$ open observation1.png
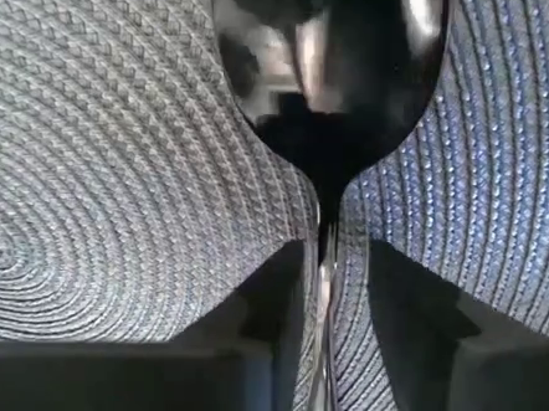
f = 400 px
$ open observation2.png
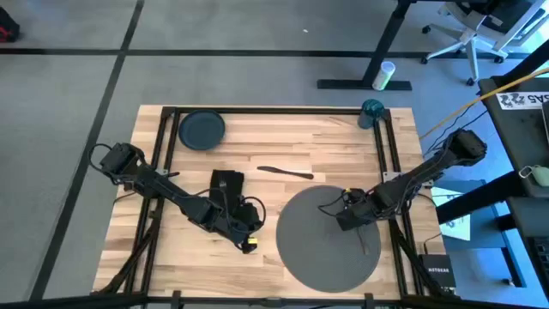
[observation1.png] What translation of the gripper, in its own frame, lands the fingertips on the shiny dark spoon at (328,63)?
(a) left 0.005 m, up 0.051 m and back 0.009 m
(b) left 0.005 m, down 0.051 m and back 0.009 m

(a)

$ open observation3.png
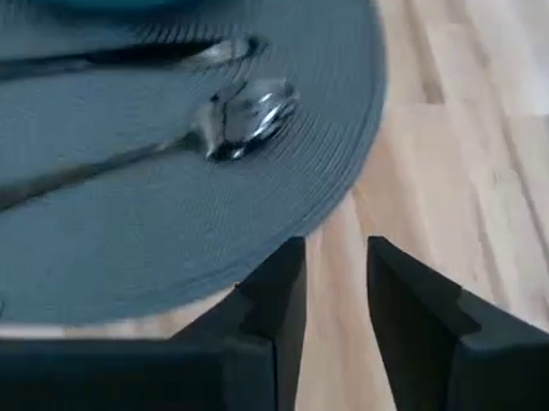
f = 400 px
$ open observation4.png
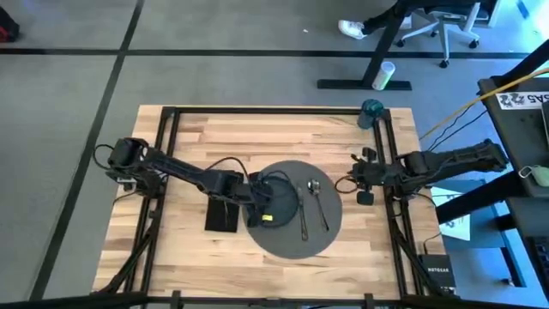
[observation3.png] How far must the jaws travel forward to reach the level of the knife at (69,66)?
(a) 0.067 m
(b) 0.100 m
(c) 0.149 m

(c)

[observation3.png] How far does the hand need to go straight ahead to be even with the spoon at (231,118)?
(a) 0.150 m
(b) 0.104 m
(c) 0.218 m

(a)

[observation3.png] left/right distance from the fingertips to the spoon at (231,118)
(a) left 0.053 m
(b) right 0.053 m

(a)

